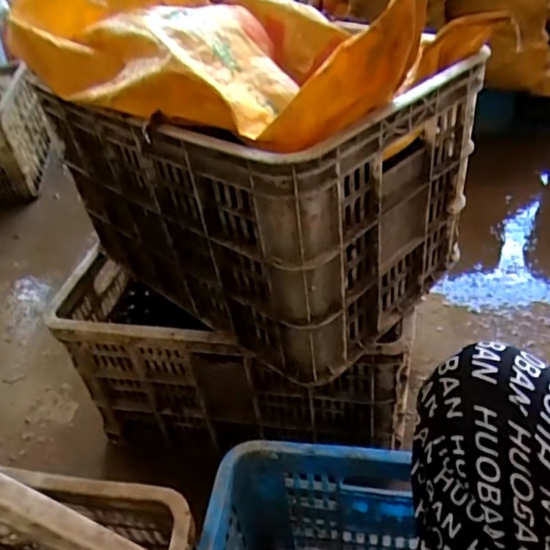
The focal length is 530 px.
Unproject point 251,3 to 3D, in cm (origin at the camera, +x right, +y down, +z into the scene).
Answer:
(-3.3, -38.5, 75.4)

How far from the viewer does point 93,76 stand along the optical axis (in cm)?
64.0

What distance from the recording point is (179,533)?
50.3 cm

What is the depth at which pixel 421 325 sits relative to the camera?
1.033 metres

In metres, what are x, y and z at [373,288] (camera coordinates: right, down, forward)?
(0.114, 0.015, 0.612)

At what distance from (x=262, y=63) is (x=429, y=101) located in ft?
0.694

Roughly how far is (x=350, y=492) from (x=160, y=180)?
41.4cm

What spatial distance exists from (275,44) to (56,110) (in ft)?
1.021

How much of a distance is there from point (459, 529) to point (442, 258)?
1.220ft

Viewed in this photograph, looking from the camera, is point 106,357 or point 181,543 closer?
point 181,543

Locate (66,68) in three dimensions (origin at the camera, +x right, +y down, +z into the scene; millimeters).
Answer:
(-252, -250, 650)

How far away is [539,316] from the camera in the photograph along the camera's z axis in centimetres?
102.0

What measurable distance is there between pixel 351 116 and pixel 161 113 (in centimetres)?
20.0

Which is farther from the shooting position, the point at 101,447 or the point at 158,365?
the point at 101,447

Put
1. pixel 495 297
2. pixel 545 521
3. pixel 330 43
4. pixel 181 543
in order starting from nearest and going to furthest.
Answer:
pixel 545 521 < pixel 181 543 < pixel 330 43 < pixel 495 297

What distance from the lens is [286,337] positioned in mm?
586

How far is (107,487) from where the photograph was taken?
0.545 m

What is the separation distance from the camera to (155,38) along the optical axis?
0.549m

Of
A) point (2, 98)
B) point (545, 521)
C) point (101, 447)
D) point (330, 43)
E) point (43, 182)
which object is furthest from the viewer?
point (2, 98)

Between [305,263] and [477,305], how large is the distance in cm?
65.6

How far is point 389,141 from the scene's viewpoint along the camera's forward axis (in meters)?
0.513

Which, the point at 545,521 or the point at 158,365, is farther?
the point at 158,365

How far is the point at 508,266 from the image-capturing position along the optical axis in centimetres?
116.4
